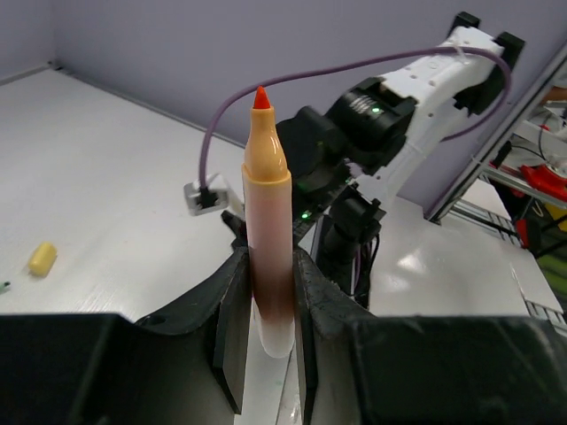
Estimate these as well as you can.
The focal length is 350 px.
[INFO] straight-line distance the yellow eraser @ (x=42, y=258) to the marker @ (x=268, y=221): 18 inches.
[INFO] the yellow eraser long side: 2 inches.
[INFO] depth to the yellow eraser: 17 inches.
